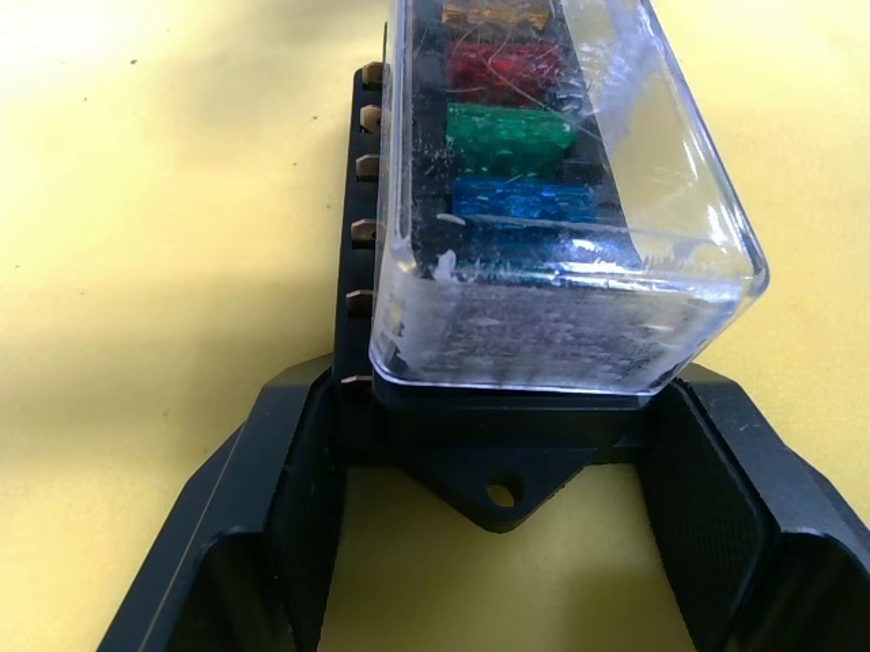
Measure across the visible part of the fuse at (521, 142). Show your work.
Physical size ≈ 1.7 cm
Edge pixels: (447, 138), (569, 145)
Size in pixels = √((569 − 447)² + (145 − 138)²) = 122 px
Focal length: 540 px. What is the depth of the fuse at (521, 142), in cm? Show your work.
Depth = focal length × physical size / size in pixels = 540 × 1.7 / 122 = 7.5 cm
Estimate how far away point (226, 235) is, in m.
0.120
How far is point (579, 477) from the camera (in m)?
0.091
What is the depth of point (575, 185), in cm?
7.0
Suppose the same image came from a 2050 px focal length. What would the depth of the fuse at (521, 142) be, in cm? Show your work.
Depth = focal length × physical size / size in pixels = 2050 × 1.7 / 122 = 28.6 cm
